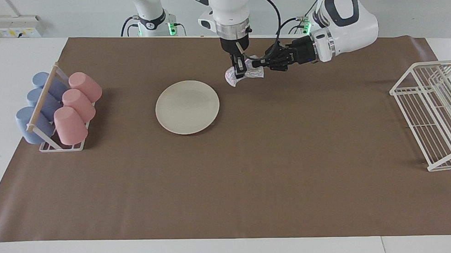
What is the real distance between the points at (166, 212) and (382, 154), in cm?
71.7
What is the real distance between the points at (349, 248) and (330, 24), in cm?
62.1
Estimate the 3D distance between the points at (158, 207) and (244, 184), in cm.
26.4
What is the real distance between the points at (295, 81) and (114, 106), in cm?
69.0
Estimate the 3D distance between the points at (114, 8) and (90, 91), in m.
1.115
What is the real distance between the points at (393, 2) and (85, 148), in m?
1.988
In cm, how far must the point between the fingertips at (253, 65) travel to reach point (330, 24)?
24.5
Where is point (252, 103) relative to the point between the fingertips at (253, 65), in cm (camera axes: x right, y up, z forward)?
0.8, -12.2, 21.4
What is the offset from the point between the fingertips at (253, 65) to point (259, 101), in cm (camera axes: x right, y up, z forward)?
3.4, -11.4, 22.3
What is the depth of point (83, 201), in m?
0.834
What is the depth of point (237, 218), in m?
0.816
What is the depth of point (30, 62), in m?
1.141
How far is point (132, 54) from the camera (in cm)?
117.9
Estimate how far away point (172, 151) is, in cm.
93.2
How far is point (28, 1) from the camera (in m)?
1.761
